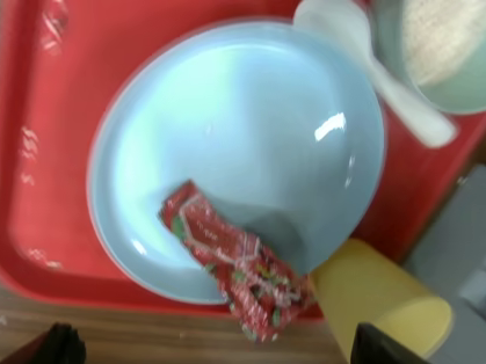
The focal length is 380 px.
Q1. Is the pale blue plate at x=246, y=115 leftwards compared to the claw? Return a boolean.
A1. False

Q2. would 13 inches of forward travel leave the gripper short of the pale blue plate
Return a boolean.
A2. False

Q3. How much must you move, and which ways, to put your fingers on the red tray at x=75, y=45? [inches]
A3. 2.7 inches to the left, 2.5 inches up, 5.1 inches forward

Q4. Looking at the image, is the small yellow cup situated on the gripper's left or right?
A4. Right

